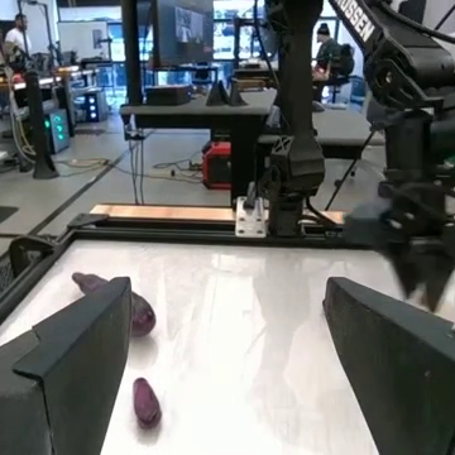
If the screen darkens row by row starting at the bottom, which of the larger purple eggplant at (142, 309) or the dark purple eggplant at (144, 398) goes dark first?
The dark purple eggplant.
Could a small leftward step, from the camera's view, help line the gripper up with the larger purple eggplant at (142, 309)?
Yes.
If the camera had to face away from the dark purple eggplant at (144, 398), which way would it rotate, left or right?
Right.
